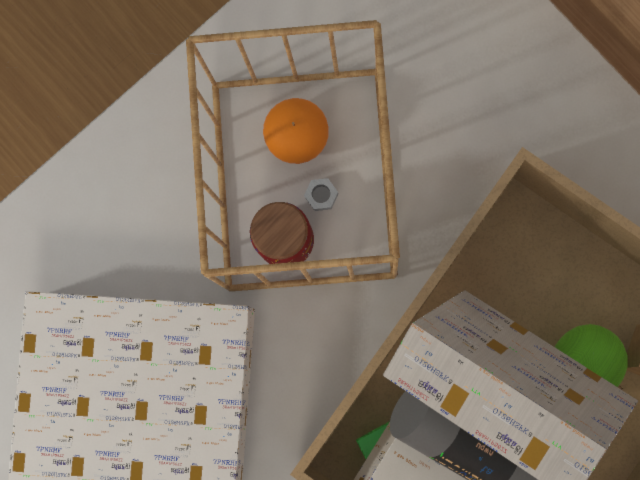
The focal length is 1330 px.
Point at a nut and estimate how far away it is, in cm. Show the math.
Position in the image: (321, 184)
Edge pixels: (311, 180), (331, 208)
Apparent size = √((331 − 311)² + (208 − 180)²) = 34 px
True size ≈ 3.7 cm
Distance = focal length × true size ÷ apparent size = 1330 × 3.7 ÷ 34 = 144.7 cm
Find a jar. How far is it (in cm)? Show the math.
Position in the image: (281, 233)
Edge pixels: (250, 233), (312, 233)
Apparent size = 312 − 250 = 62 px
True size ≈ 6.5 cm
Distance = focal length × true size ÷ apparent size = 1330 × 6.5 ÷ 62 = 139.4 cm
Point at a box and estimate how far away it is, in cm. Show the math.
Position in the image: (510, 389)
Edge pixels: (411, 325), (605, 451)
Apparent size = √((605 − 411)² + (451 − 325)²) = 231 px
True size ≈ 20.2 cm
Distance = focal length × true size ÷ apparent size = 1330 × 20.2 ÷ 231 = 116.3 cm
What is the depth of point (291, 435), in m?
1.429
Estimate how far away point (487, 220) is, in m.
1.442
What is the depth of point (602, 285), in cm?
142.8
